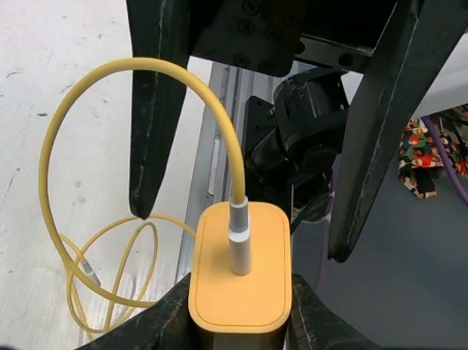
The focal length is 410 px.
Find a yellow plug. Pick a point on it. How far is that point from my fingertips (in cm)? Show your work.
Where the fingertips would meet: at (246, 282), depth ≈ 14.9 cm
Yellow plug: at (240, 311), depth ≈ 10.6 cm
Forward = object depth − fingertip depth = 10.6 − 14.9 = -4.3 cm
Right of the fingertips ≈ 0.0 cm
Down from the fingertips ≈ 0.3 cm
Straight-line distance = √(forward² + right² + down²) = √((-4.3)² + 0.0² + 0.3²) = 4.3 cm
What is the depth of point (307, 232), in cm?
50.4
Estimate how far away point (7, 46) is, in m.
0.376
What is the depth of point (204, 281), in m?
0.110
